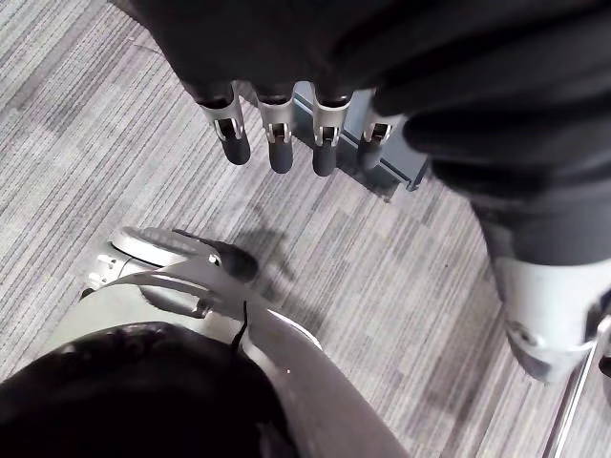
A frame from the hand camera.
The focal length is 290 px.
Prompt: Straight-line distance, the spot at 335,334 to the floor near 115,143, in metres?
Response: 0.537m

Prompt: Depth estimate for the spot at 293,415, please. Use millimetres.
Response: 110mm

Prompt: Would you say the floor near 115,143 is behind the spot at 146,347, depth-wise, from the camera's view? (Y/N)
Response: Y

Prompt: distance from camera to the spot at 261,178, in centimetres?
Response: 56.3cm

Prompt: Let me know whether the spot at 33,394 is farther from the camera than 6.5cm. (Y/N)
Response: Y

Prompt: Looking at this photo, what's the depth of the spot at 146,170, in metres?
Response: 0.515m

